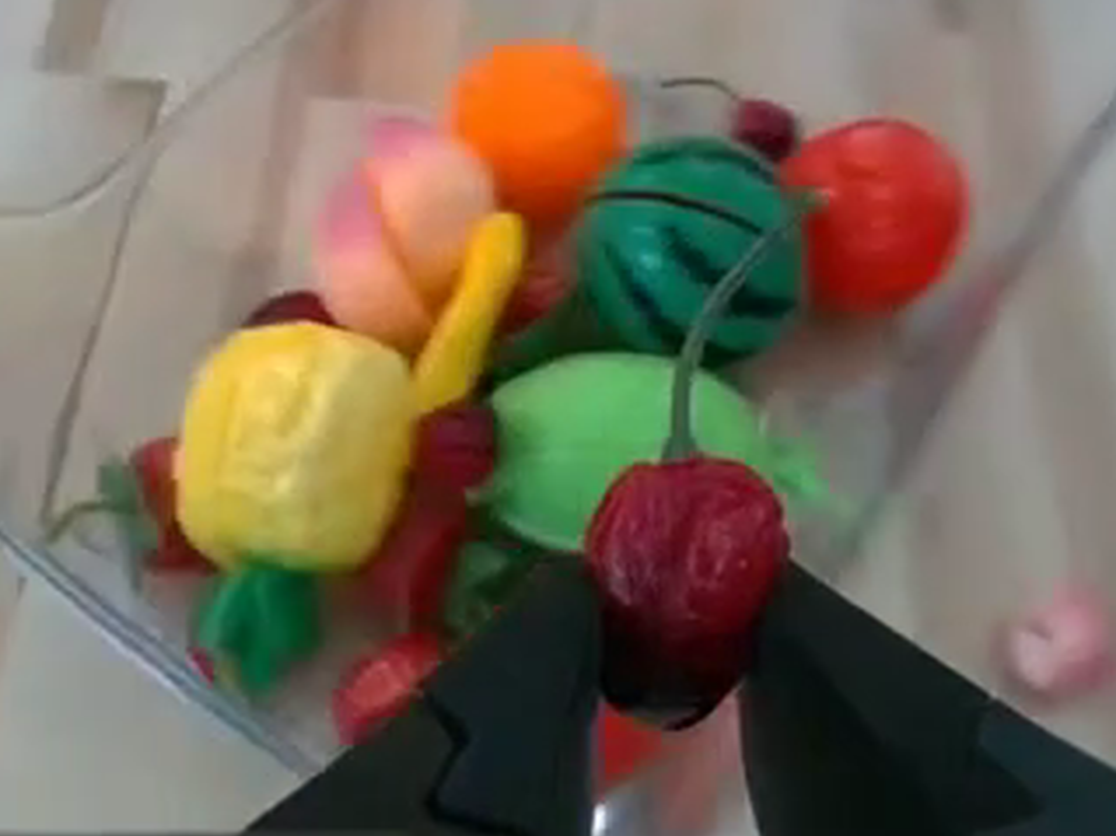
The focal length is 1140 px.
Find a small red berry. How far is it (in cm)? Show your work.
Location: (683, 554)
Opposite edges: (628, 711), (718, 458)
Size in the image = sqrt((718 - 628)**2 + (711 - 458)**2) = 269 px
True size ~ 2.4 cm
Depth = focal length * true size / size in the image = 1140 * 2.4 / 269 = 10.2 cm
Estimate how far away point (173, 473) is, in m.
0.256
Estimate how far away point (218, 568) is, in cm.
24.9
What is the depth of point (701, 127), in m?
0.366
